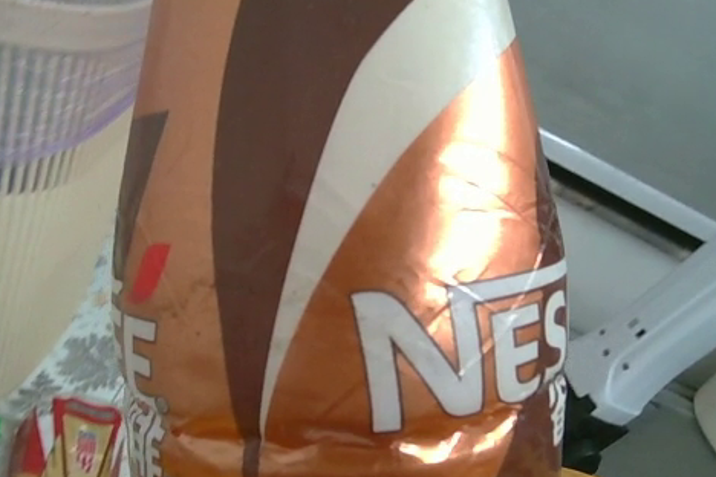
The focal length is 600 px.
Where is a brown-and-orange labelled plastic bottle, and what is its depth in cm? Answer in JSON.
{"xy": [341, 303], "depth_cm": 5.7}
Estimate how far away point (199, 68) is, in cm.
5.9
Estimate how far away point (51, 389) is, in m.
0.445
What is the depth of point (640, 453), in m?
0.705
